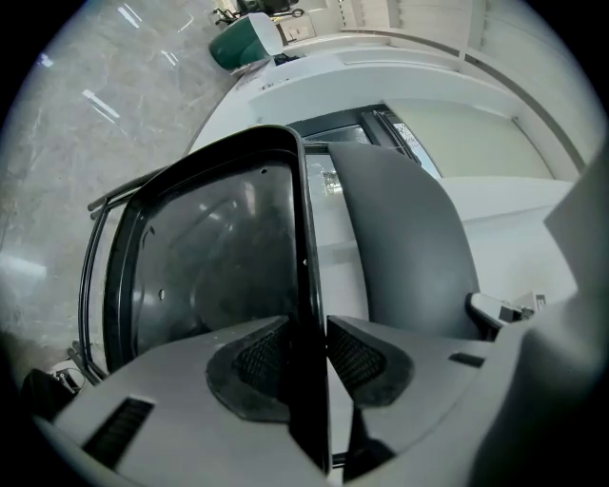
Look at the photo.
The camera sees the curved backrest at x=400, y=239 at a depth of 0.154 meters.
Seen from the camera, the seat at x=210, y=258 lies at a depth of 0.141 meters.
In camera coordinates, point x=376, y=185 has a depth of 0.175 meters.
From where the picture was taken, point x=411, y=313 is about 0.130 meters away.
